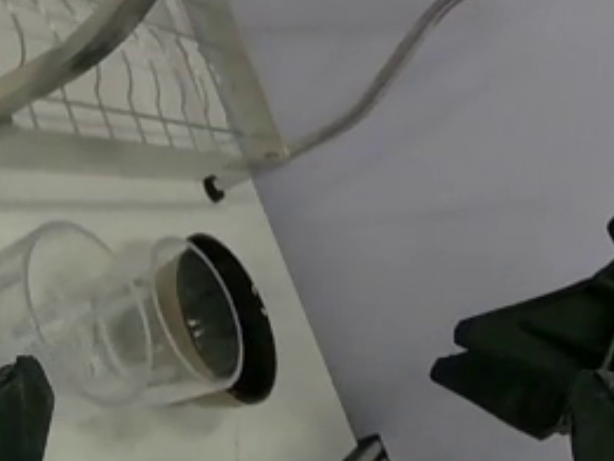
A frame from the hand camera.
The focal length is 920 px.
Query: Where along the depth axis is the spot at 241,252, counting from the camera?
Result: Approx. 79.4 cm
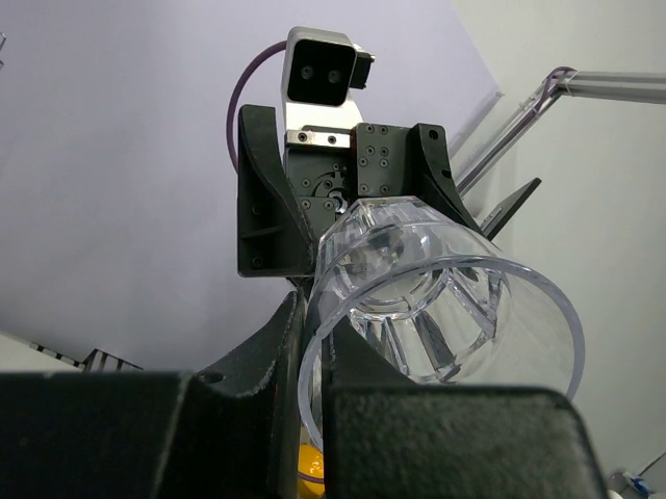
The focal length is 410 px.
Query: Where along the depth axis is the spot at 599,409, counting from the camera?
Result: Approx. 154.5 cm
